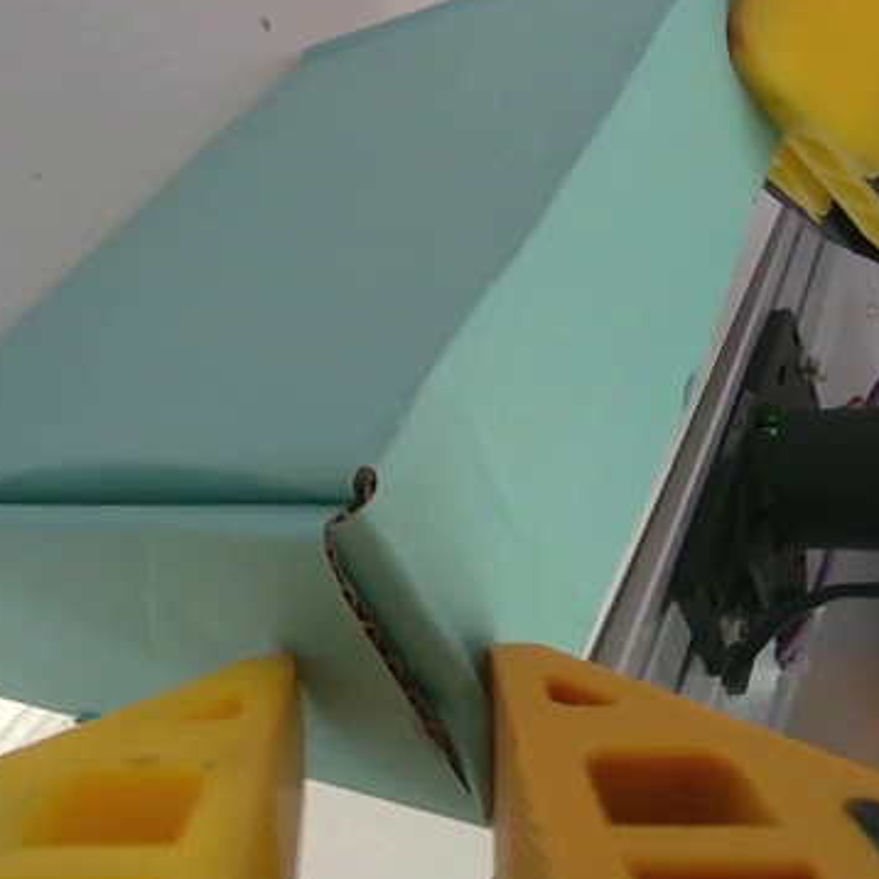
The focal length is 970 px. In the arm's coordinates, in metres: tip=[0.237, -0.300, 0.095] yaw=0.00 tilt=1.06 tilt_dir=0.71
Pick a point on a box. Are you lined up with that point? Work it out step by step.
Box: at (401, 298)
Spot straight below the gripper: (387, 703)
Gap right in the image ≈ -0.003 m
Gap up in the image ≈ 0.039 m
Image right, in the arm's axes = (cos(yaw), sin(yaw)) = (cos(0.00), sin(0.00)) = (1.000, 0.000)
Image up, in the arm's axes = (-sin(yaw), cos(yaw)) = (0.000, 1.000)
Move = gap right × image right + gap up × image up = -0.003 × (1.000, 0.000) + 0.039 × (0.000, 1.000) = (-0.003, 0.039) m
Target = tip + move = (0.237, -0.300) + (-0.003, 0.039) = (0.234, -0.261) m
Distance to move = √((-0.003)² + 0.039²) = 0.039 m
Lined up (within 0.02 m)? 0.039 ≥ 0.02, so no
